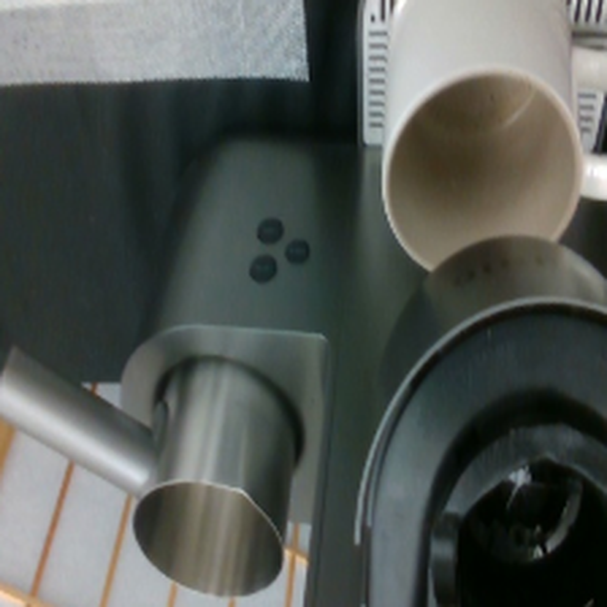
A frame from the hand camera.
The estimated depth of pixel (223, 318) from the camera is 379 millimetres.
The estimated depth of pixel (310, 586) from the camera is 298 millimetres.
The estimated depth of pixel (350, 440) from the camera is 331 millimetres.
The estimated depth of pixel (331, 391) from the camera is 348 millimetres.
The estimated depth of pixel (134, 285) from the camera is 574 millimetres.
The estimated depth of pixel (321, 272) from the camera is 390 millimetres.
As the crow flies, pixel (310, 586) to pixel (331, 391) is 74 millimetres.
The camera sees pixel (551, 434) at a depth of 180 millimetres.
